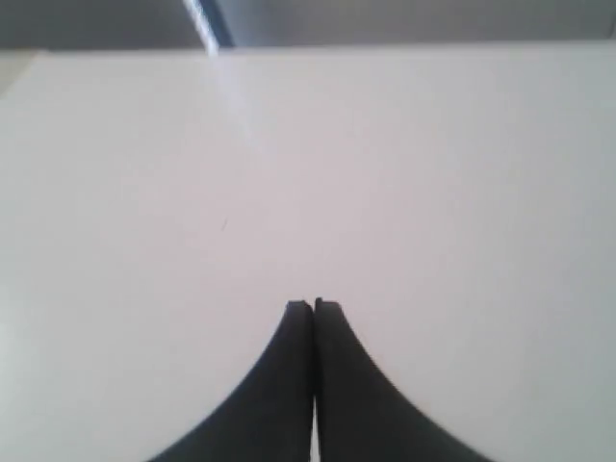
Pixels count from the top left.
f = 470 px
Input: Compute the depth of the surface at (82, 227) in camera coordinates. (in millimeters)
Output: 513
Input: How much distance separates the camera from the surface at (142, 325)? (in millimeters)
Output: 421
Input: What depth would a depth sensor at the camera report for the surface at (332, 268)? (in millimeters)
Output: 426
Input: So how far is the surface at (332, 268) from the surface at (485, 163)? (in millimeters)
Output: 191
